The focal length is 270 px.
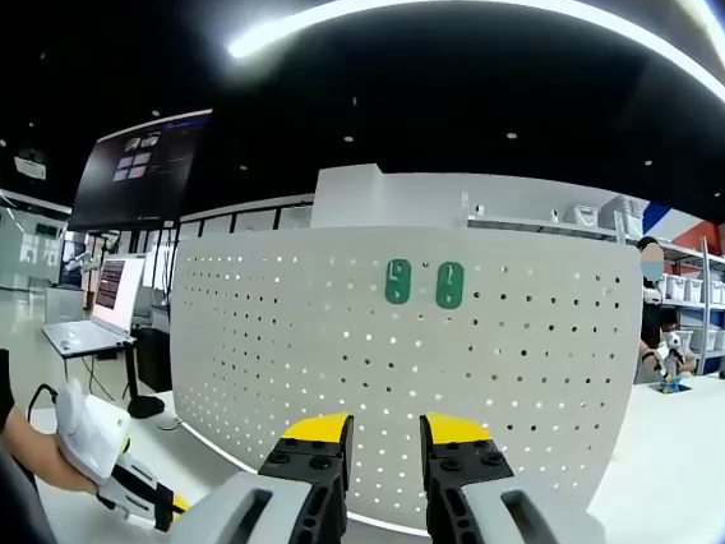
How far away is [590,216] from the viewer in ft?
5.892

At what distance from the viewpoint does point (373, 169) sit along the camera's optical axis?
2.977 meters

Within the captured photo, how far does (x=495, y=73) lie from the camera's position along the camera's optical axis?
1.476 metres

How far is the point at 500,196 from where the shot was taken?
2.542 m

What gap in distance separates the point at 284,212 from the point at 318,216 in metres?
1.320

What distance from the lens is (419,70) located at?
1664 mm

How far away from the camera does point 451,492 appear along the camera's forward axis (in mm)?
50

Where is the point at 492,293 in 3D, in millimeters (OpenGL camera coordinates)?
(120, -19, -232)

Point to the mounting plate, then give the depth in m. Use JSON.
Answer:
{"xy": [341, 359], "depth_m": 0.280}

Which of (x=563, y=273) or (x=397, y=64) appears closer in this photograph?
(x=563, y=273)

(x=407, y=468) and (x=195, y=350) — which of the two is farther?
(x=195, y=350)

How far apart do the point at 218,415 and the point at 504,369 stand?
418mm

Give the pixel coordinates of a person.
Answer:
(654,339)

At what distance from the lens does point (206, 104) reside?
2059 millimetres

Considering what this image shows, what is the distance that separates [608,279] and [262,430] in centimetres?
45.9

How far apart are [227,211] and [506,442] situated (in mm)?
5369

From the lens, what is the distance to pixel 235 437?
332 mm

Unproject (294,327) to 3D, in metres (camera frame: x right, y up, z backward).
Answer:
(-0.081, -0.065, -0.308)

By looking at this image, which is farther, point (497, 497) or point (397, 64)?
point (397, 64)

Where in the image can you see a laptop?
(86, 333)
